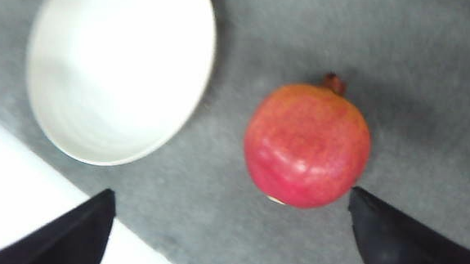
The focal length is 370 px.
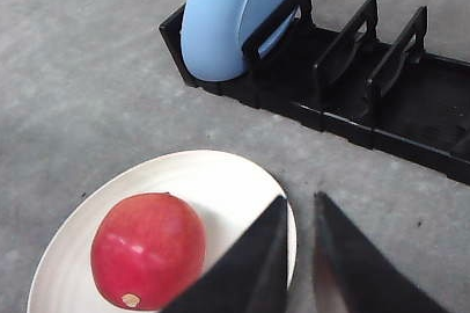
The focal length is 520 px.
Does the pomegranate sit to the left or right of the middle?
left
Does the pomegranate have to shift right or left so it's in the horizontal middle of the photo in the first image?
left
